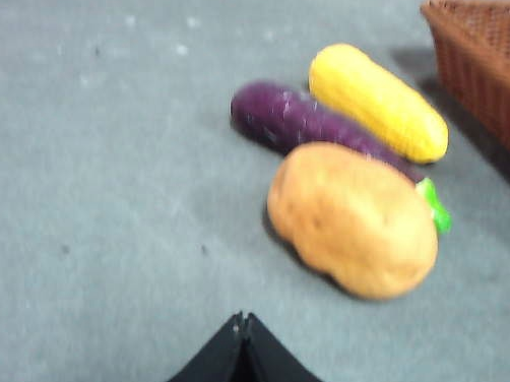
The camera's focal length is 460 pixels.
Operator: To land on the potato, should the eggplant move up or down on screen?
[a] down [b] up
Robot: [a]
Operator: Determine whether the eggplant lies to the right or left of the gripper in image coordinates.
[a] left [b] right
Robot: [b]
Operator: Does going left move the gripper away from the potato?
[a] Yes [b] No
Robot: [a]
